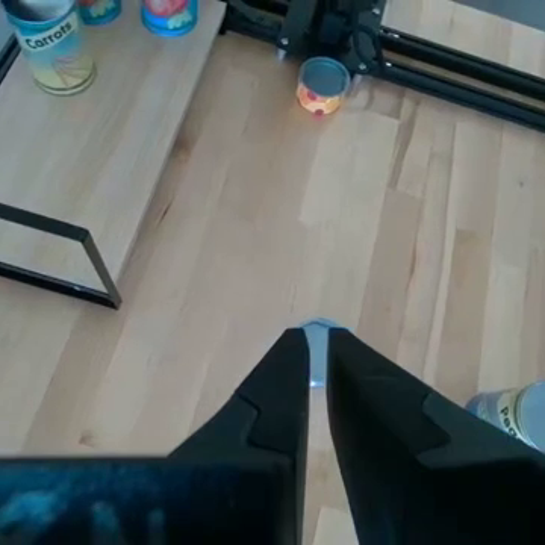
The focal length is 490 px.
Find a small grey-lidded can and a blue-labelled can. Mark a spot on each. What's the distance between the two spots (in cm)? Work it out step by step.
Small grey-lidded can: pixel (541, 414), depth: about 43.0 cm
Blue-labelled can: pixel (46, 23), depth: about 45.0 cm
Difference in the image plane: about 56.8 cm
Depth difference = 45.0 - 43.0 = 2.0 cm
Straight-line distance = sqrt(difference in the image plane^2 + depth difference^2) = sqrt(56.8^2 + 2.0^2) = 56.8 cm
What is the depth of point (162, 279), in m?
0.526
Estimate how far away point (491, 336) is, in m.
0.554
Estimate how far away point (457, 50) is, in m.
0.683
